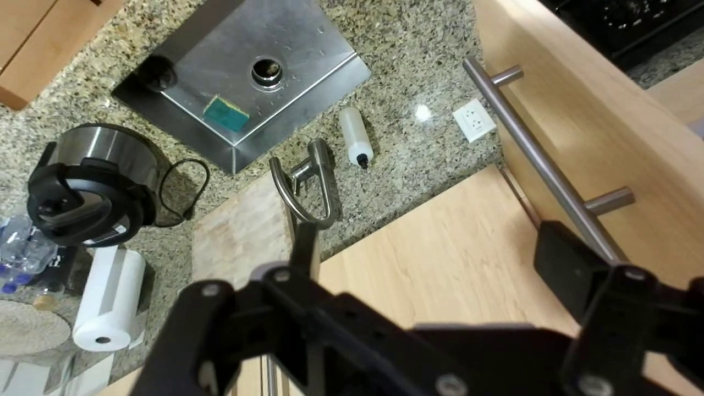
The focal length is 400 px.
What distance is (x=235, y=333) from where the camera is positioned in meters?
0.11

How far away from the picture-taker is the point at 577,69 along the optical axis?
0.711ft

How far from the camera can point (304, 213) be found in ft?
2.84

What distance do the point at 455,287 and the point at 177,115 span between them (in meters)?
0.99

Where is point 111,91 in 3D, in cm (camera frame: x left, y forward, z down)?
(57.6, 95.9, -25.5)

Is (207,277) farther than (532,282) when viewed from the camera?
Yes

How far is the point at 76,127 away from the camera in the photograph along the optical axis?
0.99m

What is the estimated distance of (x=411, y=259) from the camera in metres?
0.50

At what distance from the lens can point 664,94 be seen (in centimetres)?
44.7

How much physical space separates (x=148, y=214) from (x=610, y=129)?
101.6 centimetres

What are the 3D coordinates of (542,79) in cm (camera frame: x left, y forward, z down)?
(-12.2, 26.1, -7.7)

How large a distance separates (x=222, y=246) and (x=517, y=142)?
108.2cm

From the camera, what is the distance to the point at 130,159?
970 millimetres

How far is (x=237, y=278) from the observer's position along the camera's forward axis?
110.6 centimetres

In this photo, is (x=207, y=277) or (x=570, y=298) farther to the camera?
(x=207, y=277)

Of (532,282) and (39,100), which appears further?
(39,100)

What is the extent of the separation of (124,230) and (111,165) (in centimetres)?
15.6
